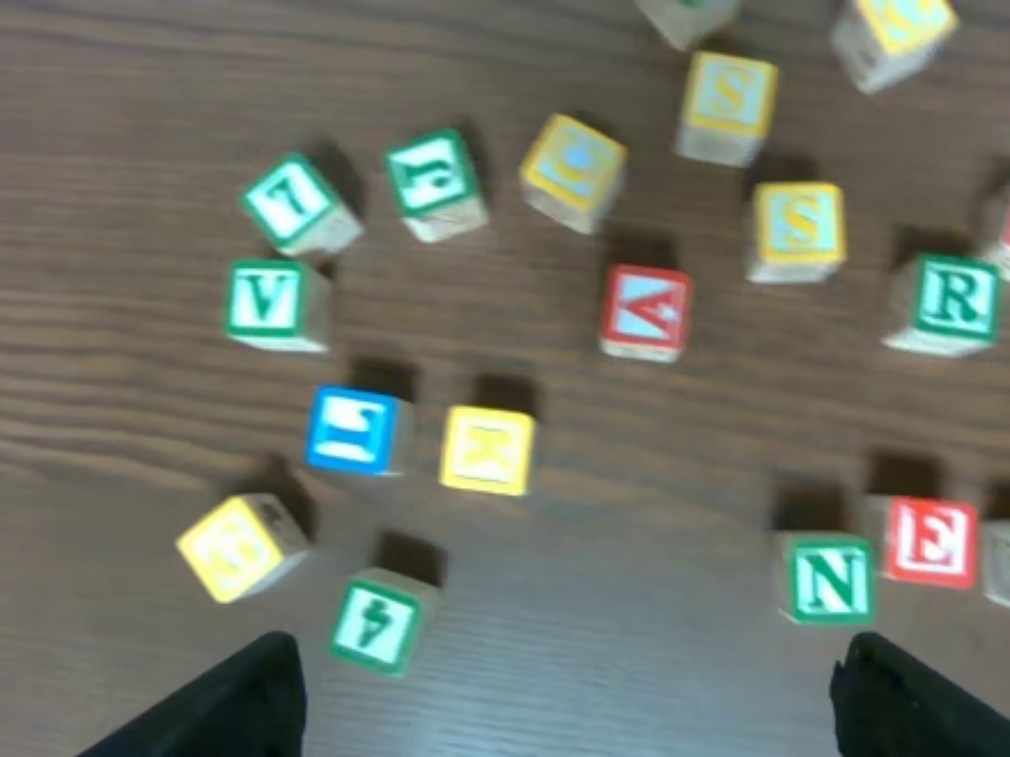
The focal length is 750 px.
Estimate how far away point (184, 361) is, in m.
0.318
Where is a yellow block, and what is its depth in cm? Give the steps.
Pixel: (490, 434)
Edge pixels: (446, 444), (528, 456)
Apparent size = sqrt((528 - 446)**2 + (456 - 444)**2) = 83 px
Real size ~ 3.1 cm
Distance from the camera = focal length * real size / apparent size = 750 * 3.1 / 83 = 28.0 cm
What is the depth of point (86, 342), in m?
0.321
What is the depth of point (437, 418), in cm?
31.0
